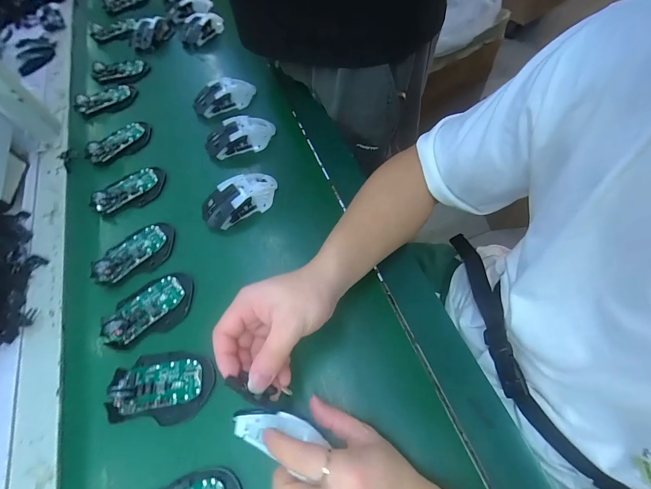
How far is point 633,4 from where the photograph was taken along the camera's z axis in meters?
0.214

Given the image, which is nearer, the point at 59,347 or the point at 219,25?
the point at 59,347

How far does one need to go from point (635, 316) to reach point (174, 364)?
0.435 metres

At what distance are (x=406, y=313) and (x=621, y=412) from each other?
0.651 feet

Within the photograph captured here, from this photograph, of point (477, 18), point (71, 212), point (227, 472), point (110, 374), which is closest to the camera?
point (227, 472)

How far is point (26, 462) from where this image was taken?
343 millimetres

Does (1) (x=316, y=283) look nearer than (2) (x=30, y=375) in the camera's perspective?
Yes

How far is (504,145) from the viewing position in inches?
11.73

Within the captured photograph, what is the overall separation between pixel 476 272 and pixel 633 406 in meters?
0.247

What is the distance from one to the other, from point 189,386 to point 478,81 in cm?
141.4

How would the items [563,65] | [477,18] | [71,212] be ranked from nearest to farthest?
[563,65], [71,212], [477,18]

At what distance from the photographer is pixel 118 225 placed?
495 mm

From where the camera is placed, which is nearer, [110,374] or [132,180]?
[110,374]

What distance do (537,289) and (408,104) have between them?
1.417ft

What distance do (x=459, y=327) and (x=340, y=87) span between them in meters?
0.400

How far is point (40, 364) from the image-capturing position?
0.389 meters

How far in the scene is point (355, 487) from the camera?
0.775ft

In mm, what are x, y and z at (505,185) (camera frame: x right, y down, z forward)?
(180, -59, 319)

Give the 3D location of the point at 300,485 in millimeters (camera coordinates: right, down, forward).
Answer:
(-19, 185, 245)

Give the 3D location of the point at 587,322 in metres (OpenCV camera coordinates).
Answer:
(0.221, 0.066, 0.268)

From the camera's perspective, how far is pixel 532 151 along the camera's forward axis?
10.75 inches

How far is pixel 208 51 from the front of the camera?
696 mm

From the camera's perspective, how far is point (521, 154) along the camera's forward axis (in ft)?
0.938
